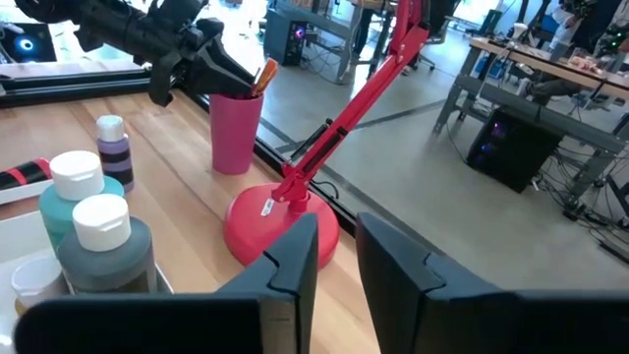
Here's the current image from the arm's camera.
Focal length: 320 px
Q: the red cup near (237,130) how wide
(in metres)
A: 0.065 metres
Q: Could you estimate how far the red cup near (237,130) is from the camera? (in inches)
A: 17.7 inches
